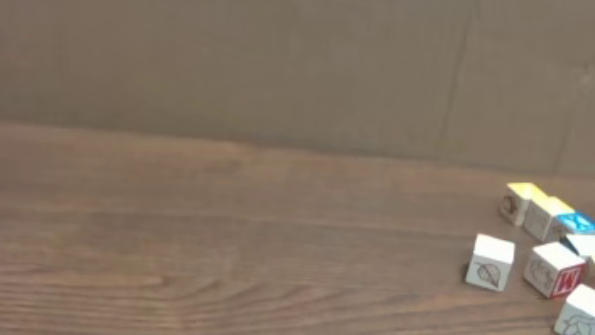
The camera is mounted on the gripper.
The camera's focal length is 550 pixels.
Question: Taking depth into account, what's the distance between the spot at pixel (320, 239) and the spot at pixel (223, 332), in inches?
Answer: 5.3 in

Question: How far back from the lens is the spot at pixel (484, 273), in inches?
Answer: 15.8 in

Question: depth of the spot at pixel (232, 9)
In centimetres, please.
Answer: 57.0 cm

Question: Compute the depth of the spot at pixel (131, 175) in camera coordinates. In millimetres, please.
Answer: 525 mm

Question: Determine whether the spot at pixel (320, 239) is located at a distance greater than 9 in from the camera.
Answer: yes

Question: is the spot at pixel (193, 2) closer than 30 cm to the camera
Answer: no

